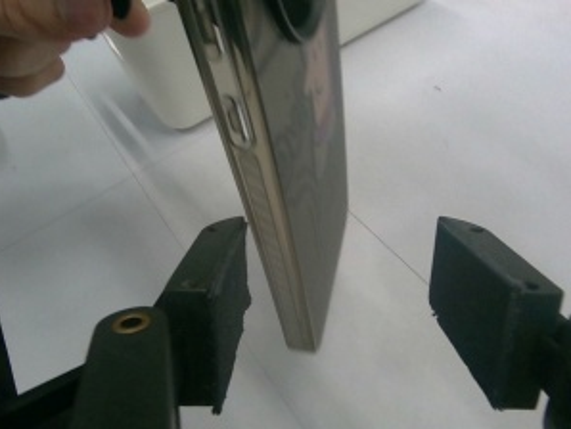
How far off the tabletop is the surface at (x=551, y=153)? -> about 0.0 cm
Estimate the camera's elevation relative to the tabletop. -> about 20.0 cm
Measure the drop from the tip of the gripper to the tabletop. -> about 10.4 cm
